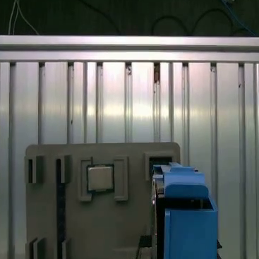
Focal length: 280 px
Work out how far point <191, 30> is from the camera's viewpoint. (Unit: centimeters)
~123.0cm
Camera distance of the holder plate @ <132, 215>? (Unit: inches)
~14.7in
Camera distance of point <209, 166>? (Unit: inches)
~15.0in
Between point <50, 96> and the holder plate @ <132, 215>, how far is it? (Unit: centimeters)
~19.8cm
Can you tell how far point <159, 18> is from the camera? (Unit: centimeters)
~124.0cm
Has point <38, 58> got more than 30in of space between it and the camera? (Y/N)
N
